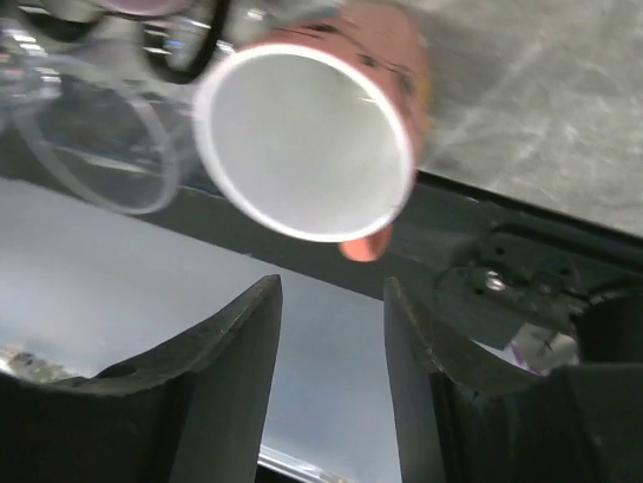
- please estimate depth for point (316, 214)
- 19cm
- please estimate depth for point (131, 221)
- 40cm
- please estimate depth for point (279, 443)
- 63cm
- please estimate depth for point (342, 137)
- 20cm
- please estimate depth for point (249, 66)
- 16cm
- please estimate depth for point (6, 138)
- 39cm
